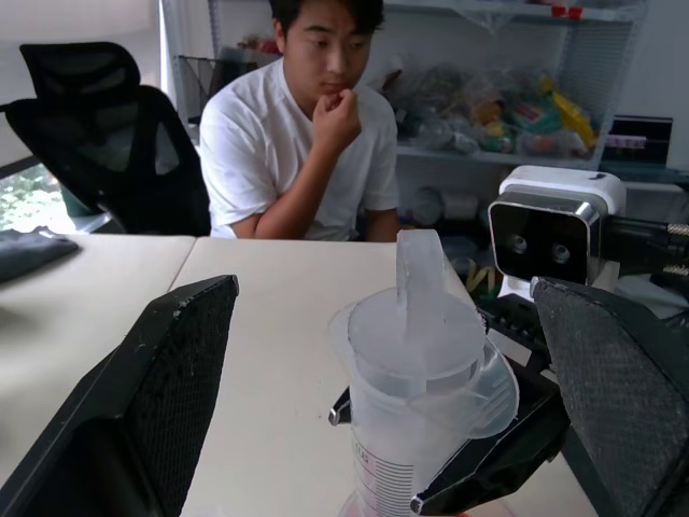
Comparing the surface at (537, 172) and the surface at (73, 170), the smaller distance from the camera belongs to the surface at (537, 172).
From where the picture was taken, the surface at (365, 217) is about 109.2 centimeters away.
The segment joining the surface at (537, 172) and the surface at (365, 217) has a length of 91.6 centimeters.
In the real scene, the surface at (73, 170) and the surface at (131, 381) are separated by 130.1 centimeters, point to point.
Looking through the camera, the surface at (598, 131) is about 149.0 centimeters away.
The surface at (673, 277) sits 16.2 centimeters from the camera.
